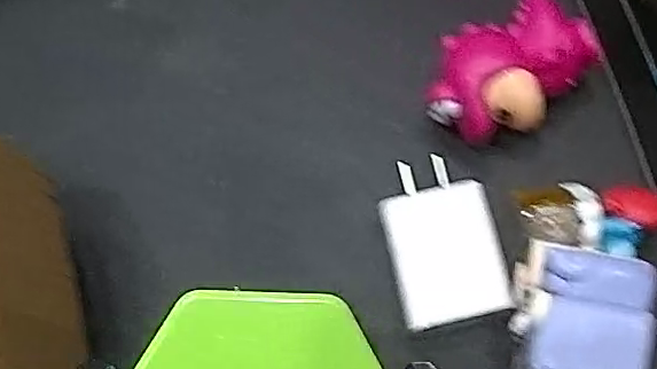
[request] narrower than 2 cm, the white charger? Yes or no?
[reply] no
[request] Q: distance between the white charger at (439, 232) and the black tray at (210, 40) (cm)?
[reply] Straight-line distance, the white charger at (439, 232) to the black tray at (210, 40): 11.9 cm.
